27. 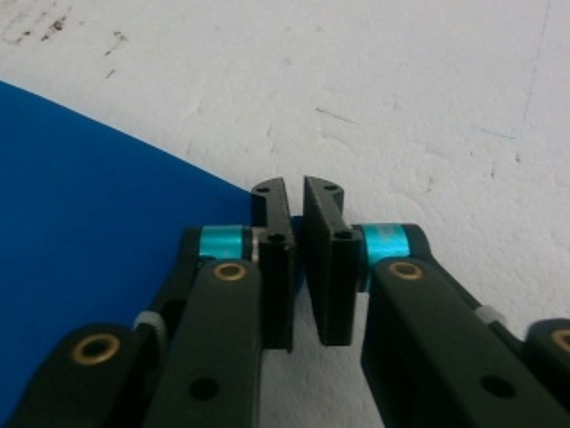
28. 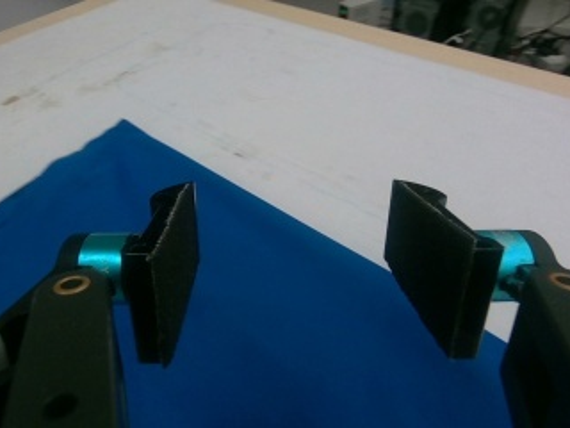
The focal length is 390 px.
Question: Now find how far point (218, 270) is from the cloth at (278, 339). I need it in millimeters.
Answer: 50

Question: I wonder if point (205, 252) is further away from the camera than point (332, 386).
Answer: Yes.

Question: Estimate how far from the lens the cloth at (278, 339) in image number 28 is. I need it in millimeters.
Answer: 182

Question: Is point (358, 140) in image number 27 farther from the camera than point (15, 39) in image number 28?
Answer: No.

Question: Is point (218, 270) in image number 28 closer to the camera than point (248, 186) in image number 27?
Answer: No.

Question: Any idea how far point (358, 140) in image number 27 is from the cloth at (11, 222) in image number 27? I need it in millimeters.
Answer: 109

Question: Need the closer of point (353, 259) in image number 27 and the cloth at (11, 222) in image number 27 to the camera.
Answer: point (353, 259) in image number 27

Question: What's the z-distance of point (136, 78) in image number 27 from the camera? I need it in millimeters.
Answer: 148

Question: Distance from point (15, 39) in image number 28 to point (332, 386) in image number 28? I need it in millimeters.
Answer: 521

